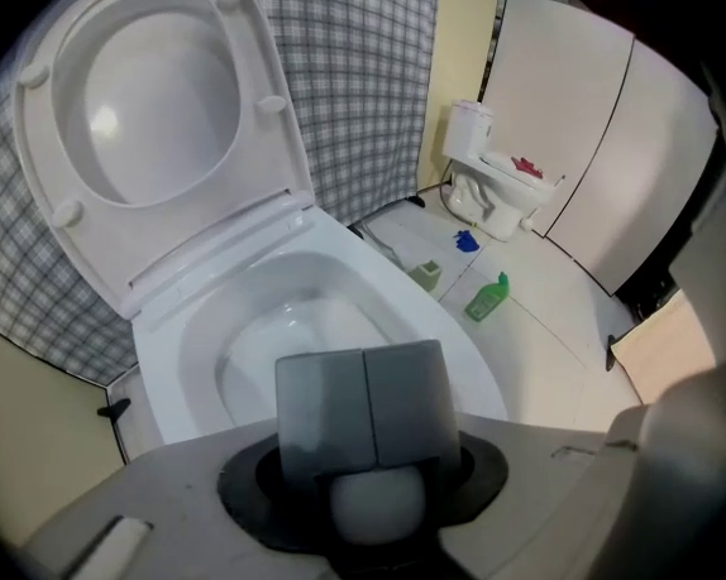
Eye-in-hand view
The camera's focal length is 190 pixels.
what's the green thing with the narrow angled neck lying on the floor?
a plastic squeeze bottle, likely toilet cleaner
What distance separates point x=368, y=282 from the camera?
Approx. 23.6 centimeters.
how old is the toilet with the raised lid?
I can't tell its age from a photo.
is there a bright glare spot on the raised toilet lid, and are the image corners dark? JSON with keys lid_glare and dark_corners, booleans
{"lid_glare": true, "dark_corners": true}
Quick check: how far is point x=368, y=282 from the spot at x=425, y=276?
Approx. 50.5 centimeters.
am i right that point x=500, y=252 is further from camera than point x=356, y=278
Yes.
How far off is the spot at x=425, y=276 from whoever took this picture?
Approx. 68.8 centimeters.
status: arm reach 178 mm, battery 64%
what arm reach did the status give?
The status gave an arm reach of 178 mm.
